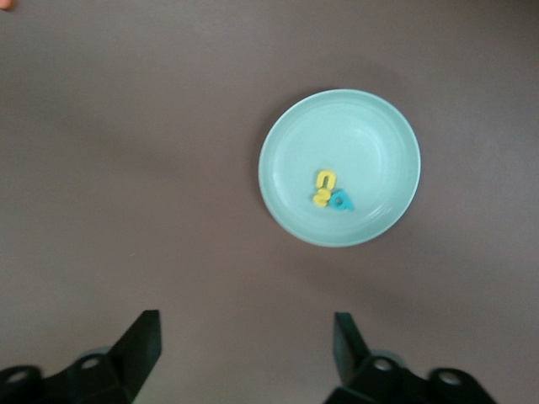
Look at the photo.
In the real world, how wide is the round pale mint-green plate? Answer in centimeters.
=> 20
